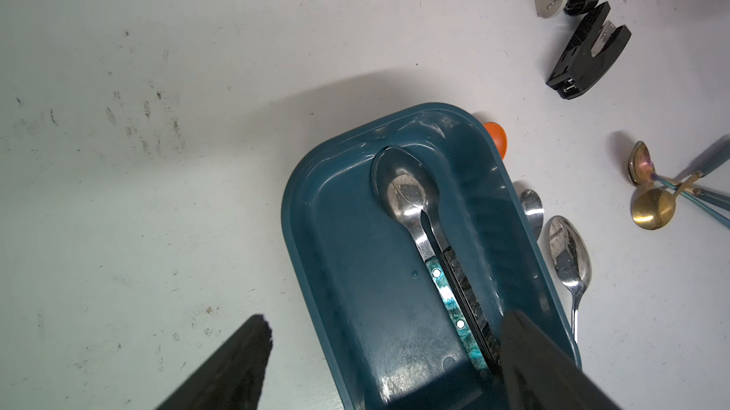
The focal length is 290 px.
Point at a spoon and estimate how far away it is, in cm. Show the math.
Pixel: (569, 253)
Opposite edges: (560, 280), (591, 272)
Span in the image = √((591 - 560)² + (280 - 272)²) = 32 px
True span ≈ 3.0 cm
Depth = focal length · true span / span in the image = 290 · 3.0 / 32 = 27.2 cm
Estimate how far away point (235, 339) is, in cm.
8.1
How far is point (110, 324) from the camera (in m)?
0.215
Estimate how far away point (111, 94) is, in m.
0.236
